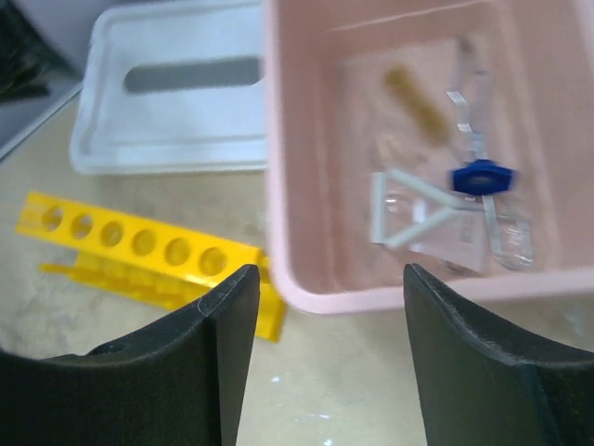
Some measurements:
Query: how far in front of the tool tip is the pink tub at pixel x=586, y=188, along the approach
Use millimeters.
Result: approximately 119 millimeters
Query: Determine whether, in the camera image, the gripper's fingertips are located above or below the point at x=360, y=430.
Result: above
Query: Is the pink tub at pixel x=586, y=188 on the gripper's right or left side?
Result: right
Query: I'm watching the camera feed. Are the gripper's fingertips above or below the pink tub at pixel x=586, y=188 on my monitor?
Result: below
